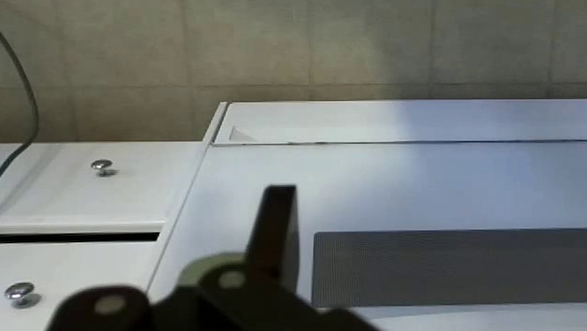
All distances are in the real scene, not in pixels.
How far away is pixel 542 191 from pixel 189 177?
0.490 meters

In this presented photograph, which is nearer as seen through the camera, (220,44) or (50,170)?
(50,170)

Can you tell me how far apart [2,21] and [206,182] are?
0.619 meters

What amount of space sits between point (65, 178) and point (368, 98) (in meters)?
0.561

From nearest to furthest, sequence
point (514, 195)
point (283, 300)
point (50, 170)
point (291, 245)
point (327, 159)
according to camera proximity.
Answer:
point (283, 300) → point (291, 245) → point (514, 195) → point (327, 159) → point (50, 170)

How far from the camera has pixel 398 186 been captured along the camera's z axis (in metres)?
0.939

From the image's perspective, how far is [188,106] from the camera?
4.459 feet

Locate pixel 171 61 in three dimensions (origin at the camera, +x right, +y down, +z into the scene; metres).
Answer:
(-0.231, -0.200, 1.325)

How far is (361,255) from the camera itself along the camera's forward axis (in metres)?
0.781

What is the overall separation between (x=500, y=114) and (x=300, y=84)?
0.384 meters

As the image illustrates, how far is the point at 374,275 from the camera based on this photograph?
2.444ft

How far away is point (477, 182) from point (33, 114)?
35.07 inches

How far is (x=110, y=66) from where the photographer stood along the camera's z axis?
1.340m

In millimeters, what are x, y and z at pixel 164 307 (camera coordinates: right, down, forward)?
(-21, 24, 120)

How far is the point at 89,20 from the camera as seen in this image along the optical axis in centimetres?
130.6

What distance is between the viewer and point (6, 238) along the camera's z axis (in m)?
0.977

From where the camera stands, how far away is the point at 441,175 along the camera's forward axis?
0.966 metres

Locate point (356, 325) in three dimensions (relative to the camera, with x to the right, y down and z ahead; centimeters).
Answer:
(0.9, 2.2, 9.6)

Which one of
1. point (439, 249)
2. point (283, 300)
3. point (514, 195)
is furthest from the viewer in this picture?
point (514, 195)

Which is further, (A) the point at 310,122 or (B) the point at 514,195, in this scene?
(A) the point at 310,122

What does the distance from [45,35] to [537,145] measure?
0.915m

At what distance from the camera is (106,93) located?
4.470ft

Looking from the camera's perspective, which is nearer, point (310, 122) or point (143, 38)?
point (310, 122)
